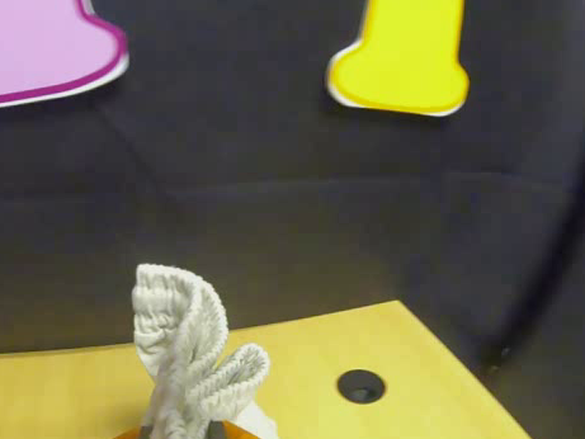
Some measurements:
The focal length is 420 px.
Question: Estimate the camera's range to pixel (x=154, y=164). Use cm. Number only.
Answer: 35.2

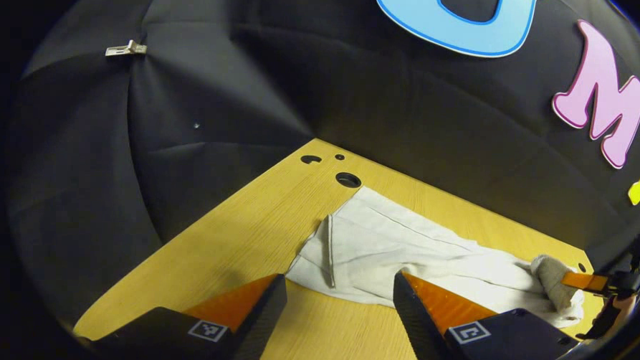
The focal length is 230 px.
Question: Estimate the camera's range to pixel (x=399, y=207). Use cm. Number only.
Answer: 40.4

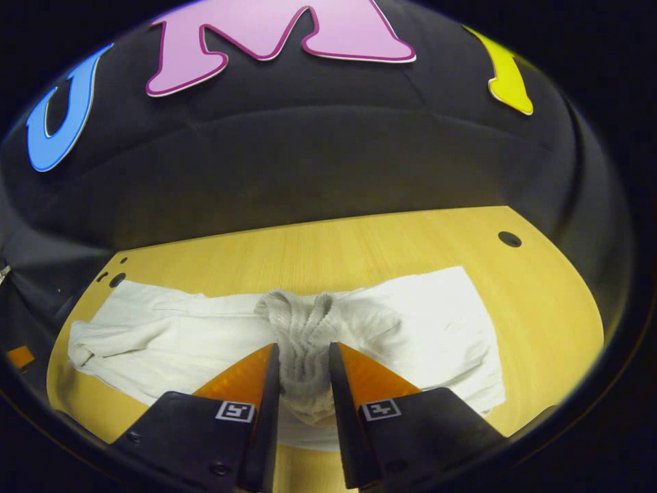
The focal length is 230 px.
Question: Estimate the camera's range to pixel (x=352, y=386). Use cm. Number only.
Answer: 8.3

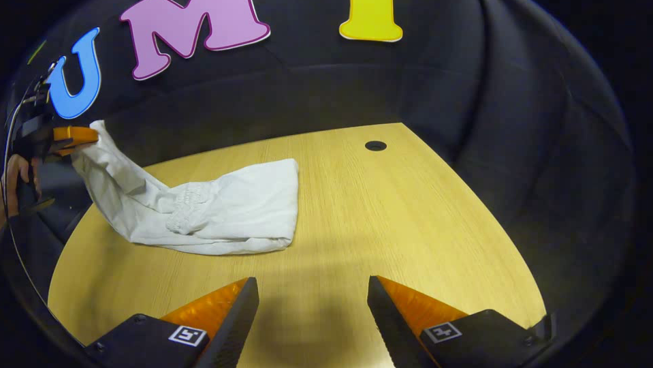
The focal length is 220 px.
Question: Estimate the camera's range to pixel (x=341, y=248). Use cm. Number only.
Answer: 30.4

